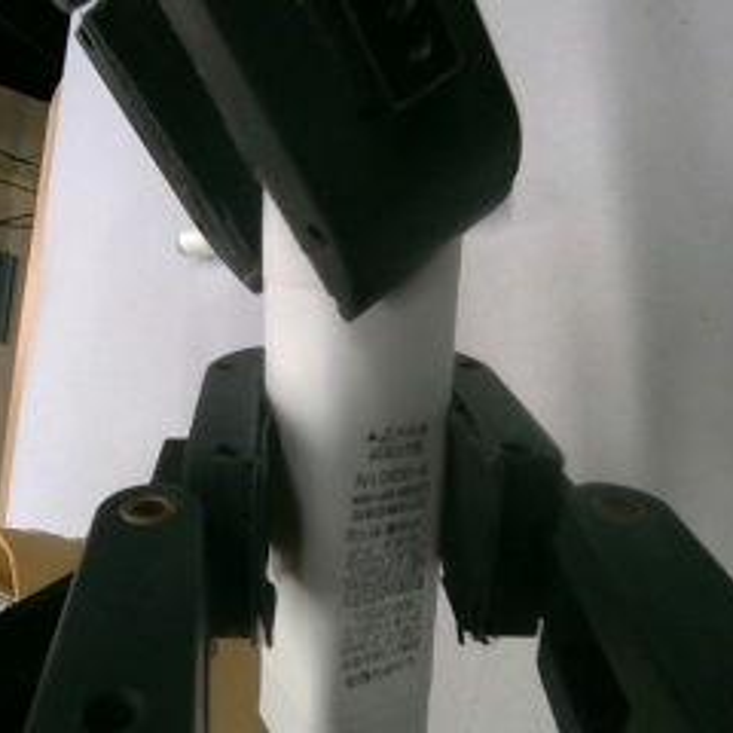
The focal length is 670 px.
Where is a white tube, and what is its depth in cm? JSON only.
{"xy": [358, 374], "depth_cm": 6.8}
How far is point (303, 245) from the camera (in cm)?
6.3
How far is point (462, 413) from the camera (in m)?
0.075
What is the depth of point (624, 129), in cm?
13.9
